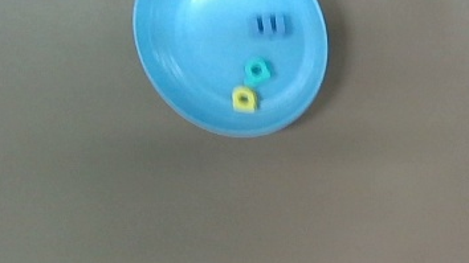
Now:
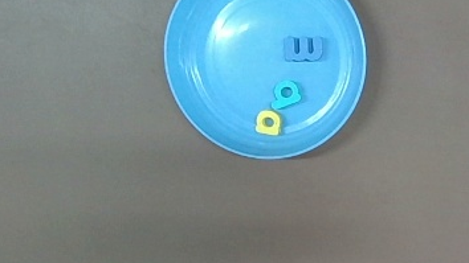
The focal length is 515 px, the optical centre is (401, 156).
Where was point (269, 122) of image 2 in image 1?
[244, 99]
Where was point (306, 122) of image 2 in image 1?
[279, 97]
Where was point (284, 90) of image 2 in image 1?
[254, 67]
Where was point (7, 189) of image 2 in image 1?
[21, 170]
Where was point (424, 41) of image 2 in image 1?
[385, 10]
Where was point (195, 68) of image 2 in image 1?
[167, 50]
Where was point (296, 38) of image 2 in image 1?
[258, 17]
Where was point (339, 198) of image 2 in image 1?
[318, 165]
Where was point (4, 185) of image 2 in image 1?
[18, 166]
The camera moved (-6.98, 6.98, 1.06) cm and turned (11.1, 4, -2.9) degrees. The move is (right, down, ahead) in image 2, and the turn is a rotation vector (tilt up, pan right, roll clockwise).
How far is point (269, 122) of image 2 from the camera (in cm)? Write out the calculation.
Match in image 1: (244, 99)
Lens distortion: small
With the camera's turn undone = (244, 99) rotated by (-11.1, -4, 2.9) degrees = (205, 190)
Parallax in y = 190 − 122 = 68 px
Pixels from centre = 190 − 156 = 34 px
Depth = (focal length × move down − pixels from centre × move ahead) ÷ parallax = (515 × 6.98 − 34 × 1.06) ÷ 68 = (3594.7 − 36.04) ÷ 68 = 3558.66 ÷ 68 = 52.3 cm
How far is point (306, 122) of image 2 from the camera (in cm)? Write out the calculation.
Match in image 1: (279, 97)
Lens distortion: small
With the camera's turn undone = (279, 97) rotated by (-11.1, -4, 2.9) degrees = (242, 190)
Parallax in y = 190 − 122 = 68 px
Pixels from centre = 190 − 156 = 34 px
Depth = (focal length × move down − pixels from centre × move ahead) ÷ parallax = (515 × 6.98 − 34 × 1.06) ÷ 68 = (3594.7 − 36.04) ÷ 68 = 3558.66 ÷ 68 = 52.3 cm
